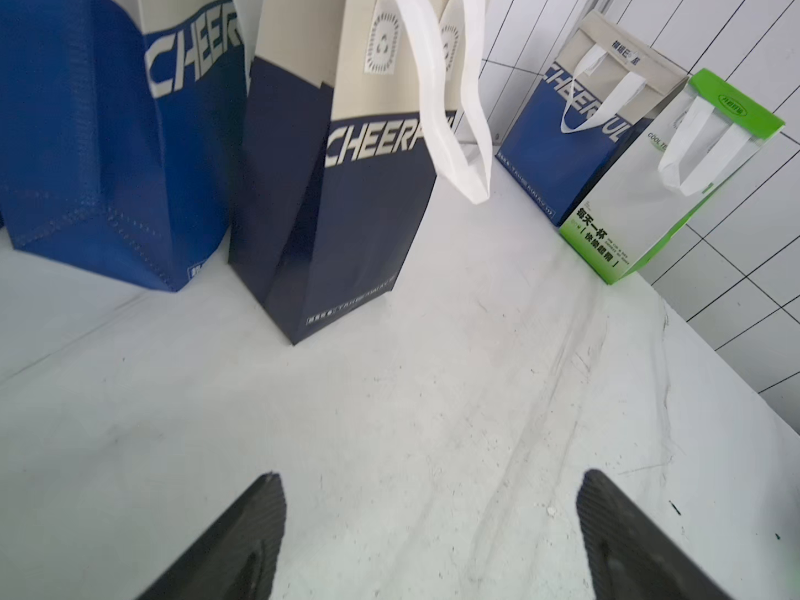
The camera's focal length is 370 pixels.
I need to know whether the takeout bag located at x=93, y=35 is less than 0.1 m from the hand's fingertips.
no
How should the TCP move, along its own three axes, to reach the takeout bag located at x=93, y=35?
left by 0.160 m, up by 0.104 m, forward by 0.152 m
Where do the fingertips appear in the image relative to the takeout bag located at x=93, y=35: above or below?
below
